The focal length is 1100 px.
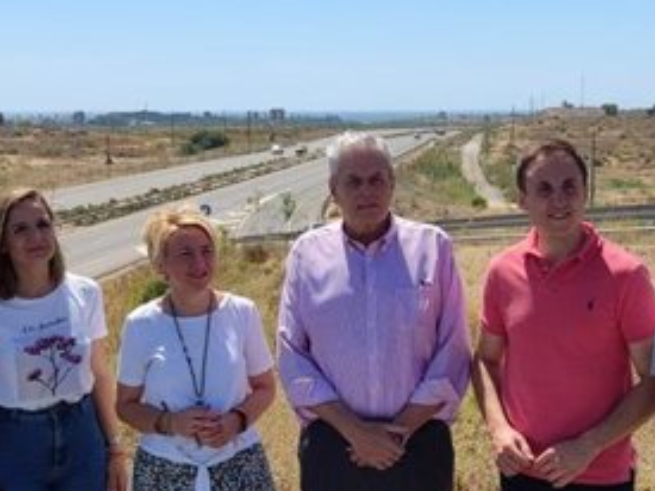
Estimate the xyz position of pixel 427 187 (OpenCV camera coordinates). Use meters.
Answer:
(5.51, -3.19, 60.34)

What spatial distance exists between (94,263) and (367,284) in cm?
3298

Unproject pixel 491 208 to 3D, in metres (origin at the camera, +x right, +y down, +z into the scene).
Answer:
(7.49, -1.68, 49.85)

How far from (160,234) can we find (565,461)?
1495mm

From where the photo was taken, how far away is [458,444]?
707 cm

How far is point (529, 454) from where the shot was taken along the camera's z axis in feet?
11.1

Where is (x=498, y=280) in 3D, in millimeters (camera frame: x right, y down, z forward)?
(555, 112, 3533)

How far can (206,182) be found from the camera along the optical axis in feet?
230

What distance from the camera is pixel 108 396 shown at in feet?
12.9

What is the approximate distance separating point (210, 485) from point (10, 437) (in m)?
0.70

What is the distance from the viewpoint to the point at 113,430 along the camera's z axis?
156 inches

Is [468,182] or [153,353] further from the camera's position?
[468,182]

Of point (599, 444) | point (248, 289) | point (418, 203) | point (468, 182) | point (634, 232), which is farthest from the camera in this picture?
point (468, 182)

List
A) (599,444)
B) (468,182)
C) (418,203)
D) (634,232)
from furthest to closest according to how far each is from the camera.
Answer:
1. (468,182)
2. (418,203)
3. (634,232)
4. (599,444)

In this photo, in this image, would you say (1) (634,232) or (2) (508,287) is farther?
(1) (634,232)

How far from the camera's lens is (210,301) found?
12.2 ft

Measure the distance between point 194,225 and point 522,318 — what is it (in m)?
1.13

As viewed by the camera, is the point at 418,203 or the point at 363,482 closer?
the point at 363,482

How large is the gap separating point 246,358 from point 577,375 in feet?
3.59

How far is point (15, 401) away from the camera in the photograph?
12.2ft

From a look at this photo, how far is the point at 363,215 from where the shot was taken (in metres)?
3.52

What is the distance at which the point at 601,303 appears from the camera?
335cm

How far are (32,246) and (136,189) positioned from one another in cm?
6600
